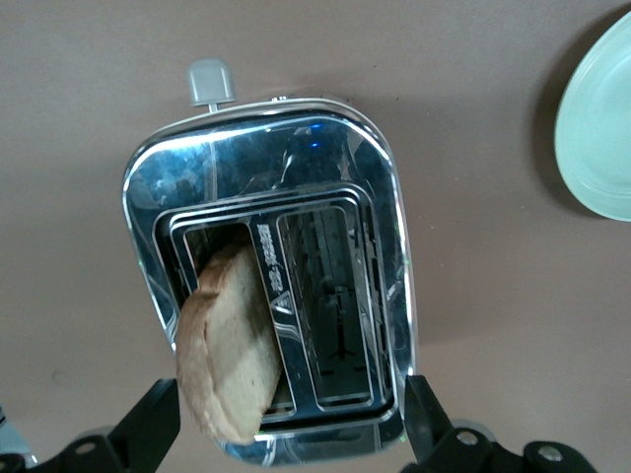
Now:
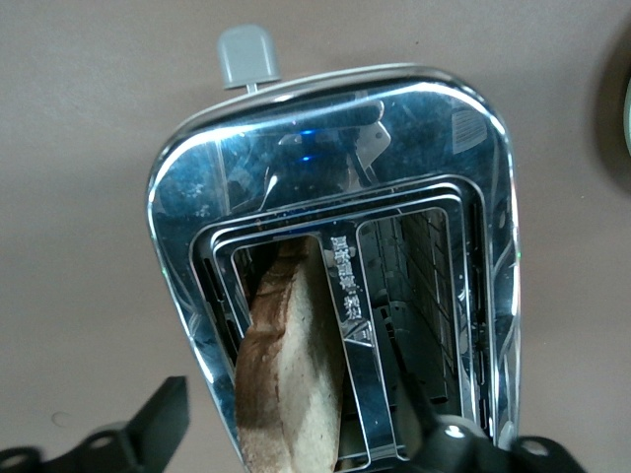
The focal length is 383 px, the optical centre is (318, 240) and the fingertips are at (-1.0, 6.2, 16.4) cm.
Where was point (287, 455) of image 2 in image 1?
[211, 384]
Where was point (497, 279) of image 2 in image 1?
[387, 265]
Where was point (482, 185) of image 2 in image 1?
[369, 191]
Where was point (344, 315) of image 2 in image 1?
[269, 286]
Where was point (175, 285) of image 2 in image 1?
[142, 255]
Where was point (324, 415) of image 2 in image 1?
[259, 368]
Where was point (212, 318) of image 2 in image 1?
[170, 283]
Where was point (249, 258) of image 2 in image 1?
[205, 240]
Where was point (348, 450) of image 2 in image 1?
[281, 401]
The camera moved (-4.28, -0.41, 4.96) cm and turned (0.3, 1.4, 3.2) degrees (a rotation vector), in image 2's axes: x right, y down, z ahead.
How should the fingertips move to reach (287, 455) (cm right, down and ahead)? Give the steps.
In image 1: (211, 384)
Lens distortion: small
Without the rotation = (211, 384) rotated by (-0.3, -1.4, -3.2) degrees = (209, 393)
Shift in x = 209 - 287 = -78 px
Pixels from centre = 209 - 318 = -109 px
Depth = (focal length × move right - pixels from centre × move ahead) / shift = (383 × (-4.28) - (-109) × 4.96) / (-78) = (-1639.24 - (-540.64)) / (-78) = -1098.6 / (-78) = 14.1 cm
Right of the camera = (x - centre x) × depth / focal length = (287 - 318) × 14.1 / 383 = -1.1 cm
Down from the camera = (y - centre y) × depth / focal length = (455 - 240) × 14.1 / 383 = 7.9 cm
Offset = (right, down, depth) - fingertips = (-1.1, 7.9, 14.1) - (-1.0, 6.2, 16.4) = (-0.1, 1.7, -2.3) cm
Between the fingers? maybe
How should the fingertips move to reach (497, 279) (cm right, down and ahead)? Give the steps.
In image 1: (387, 265)
Lens distortion: small
Without the rotation = (387, 265) rotated by (-0.3, -1.4, -3.2) degrees = (379, 263)
Shift in x = 379 - 497 = -118 px
Pixels from centre = 379 - 318 = 61 px
Depth = (focal length × move right - pixels from centre × move ahead) / shift = (383 × (-4.28) - 61 × 4.96) / (-118) = (-1639.24 - 302.56) / (-118) = -1941.8 / (-118) = 16.5 cm
Right of the camera = (x - centre x) × depth / focal length = (497 - 318) × 16.5 / 383 = 7.7 cm
Down from the camera = (y - centre y) × depth / focal length = (279 - 240) × 16.5 / 383 = 1.7 cm
Offset = (right, down, depth) - fingertips = (7.7, 1.7, 16.5) - (-1.0, 6.2, 16.4) = (8.7, -4.5, 0.1) cm
Between the fingers? no
